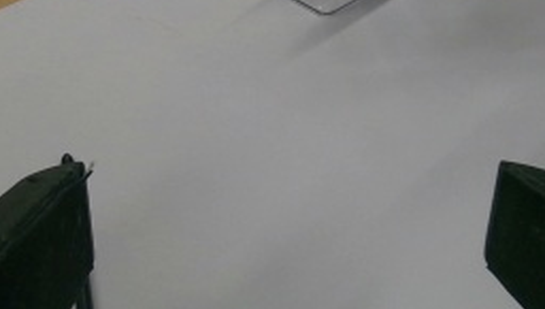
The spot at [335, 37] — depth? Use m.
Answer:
0.323m
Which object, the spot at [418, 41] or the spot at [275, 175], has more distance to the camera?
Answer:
the spot at [418, 41]
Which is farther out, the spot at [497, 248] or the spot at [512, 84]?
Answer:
the spot at [512, 84]
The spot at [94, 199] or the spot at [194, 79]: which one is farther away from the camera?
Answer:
the spot at [194, 79]
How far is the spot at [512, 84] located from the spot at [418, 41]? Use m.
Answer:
0.065m
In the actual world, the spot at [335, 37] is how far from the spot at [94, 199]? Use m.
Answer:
0.193m
